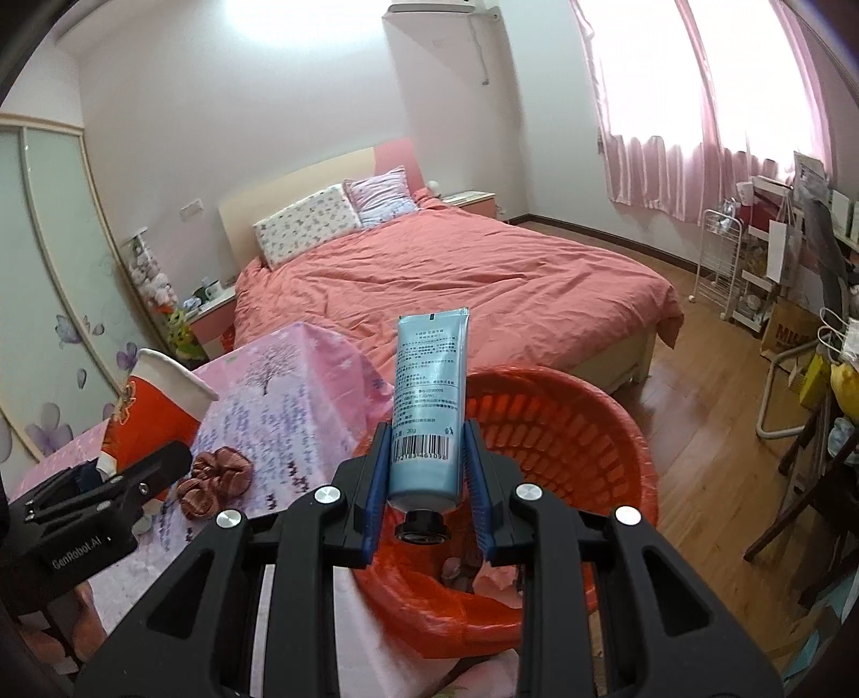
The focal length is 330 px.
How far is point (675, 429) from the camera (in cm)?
92.6
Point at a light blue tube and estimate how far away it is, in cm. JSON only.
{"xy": [424, 481], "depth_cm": 9.7}
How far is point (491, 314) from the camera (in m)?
0.887
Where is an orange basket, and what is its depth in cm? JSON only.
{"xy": [574, 442], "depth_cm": 33.0}
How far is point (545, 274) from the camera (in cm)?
103.2
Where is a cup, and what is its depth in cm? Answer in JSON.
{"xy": [162, 406], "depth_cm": 12.1}
